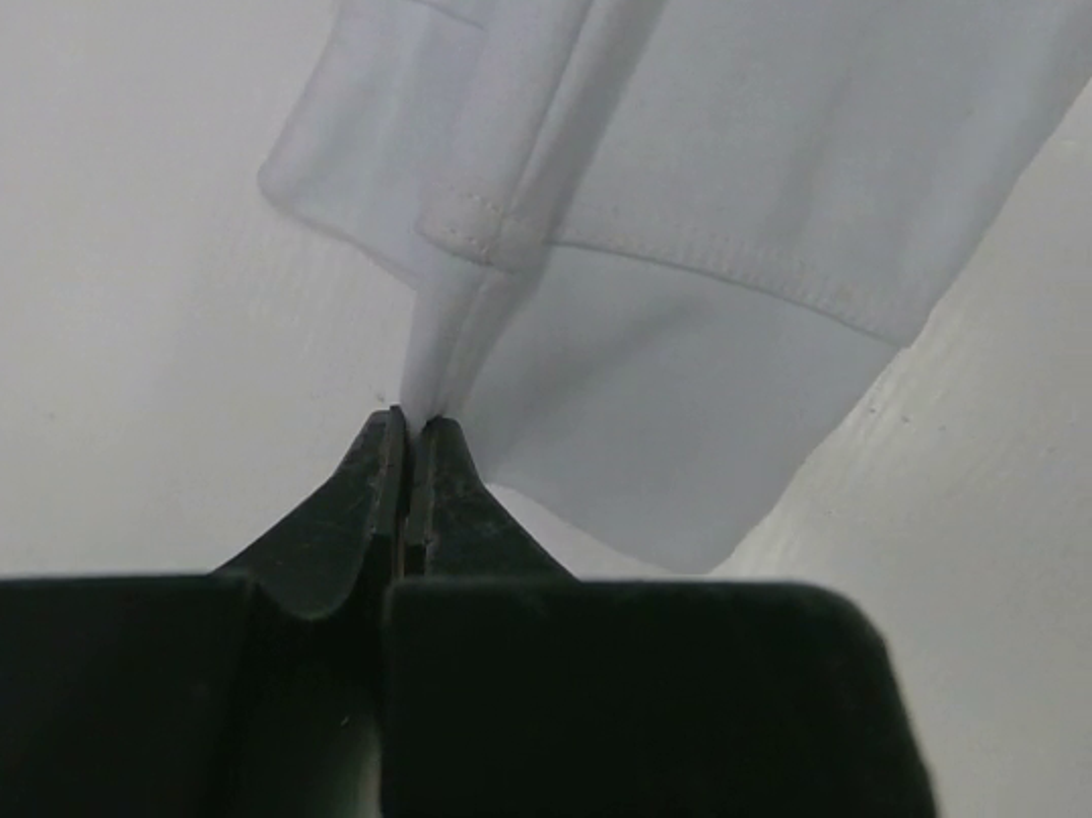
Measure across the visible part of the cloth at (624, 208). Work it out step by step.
Actual span ≈ 18.4 cm
Opposite edges: (283, 208), (999, 208)
Span in pixels = 999 − 283 = 716 px
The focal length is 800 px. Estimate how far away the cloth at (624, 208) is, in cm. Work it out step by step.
Depth = focal length × actual span ÷ span in pixels = 800 × 18.4 ÷ 716 = 20.6 cm
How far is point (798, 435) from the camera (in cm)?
20.8
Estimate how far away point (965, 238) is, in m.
0.19
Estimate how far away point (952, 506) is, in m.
0.21
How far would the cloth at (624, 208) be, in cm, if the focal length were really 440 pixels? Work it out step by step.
Depth = focal length × actual span ÷ span in pixels = 440 × 18.4 ÷ 716 = 11.3 cm
